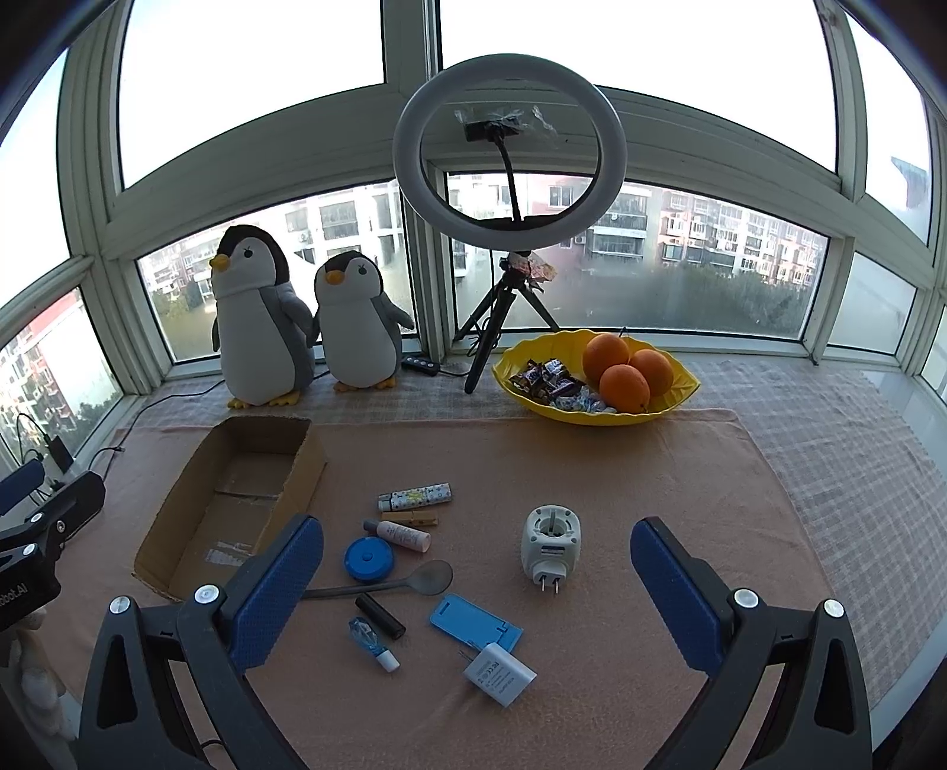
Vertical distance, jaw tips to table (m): 0.211
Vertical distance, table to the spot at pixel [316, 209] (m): 0.277
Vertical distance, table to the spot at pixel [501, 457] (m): 0.000
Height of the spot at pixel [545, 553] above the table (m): 0.041
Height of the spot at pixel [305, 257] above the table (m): 0.198
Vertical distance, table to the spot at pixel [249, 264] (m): 0.229
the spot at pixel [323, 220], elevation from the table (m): 0.255
